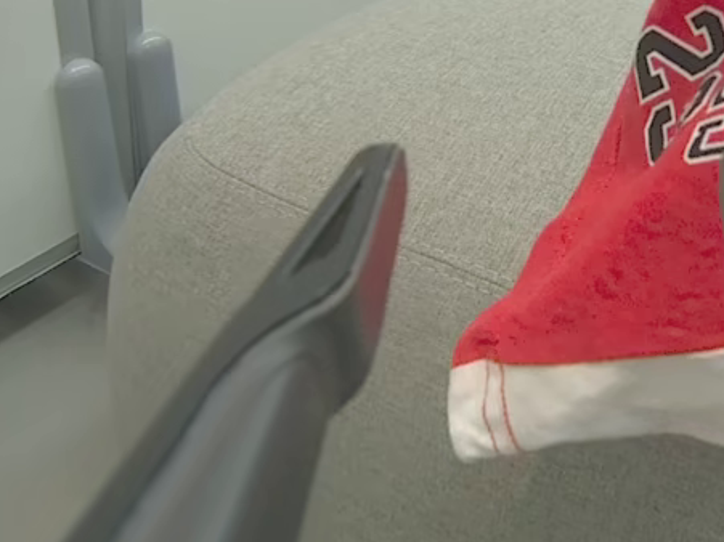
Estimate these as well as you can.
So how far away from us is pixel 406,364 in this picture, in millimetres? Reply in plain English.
Seen from the camera, pixel 406,364 lies at a depth of 338 mm.
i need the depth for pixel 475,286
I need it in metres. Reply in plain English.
Measured from the camera, pixel 475,286 is 0.326 m away.
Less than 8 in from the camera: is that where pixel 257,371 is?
Yes.
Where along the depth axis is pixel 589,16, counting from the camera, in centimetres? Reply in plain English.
The range from the camera to pixel 589,16 is 46.2 cm.
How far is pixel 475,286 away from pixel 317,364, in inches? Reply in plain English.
Pixel 475,286 and pixel 317,364 sit about 9.8 in from each other.
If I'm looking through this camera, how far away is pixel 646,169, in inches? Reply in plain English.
The camera is separated from pixel 646,169 by 6.2 in.
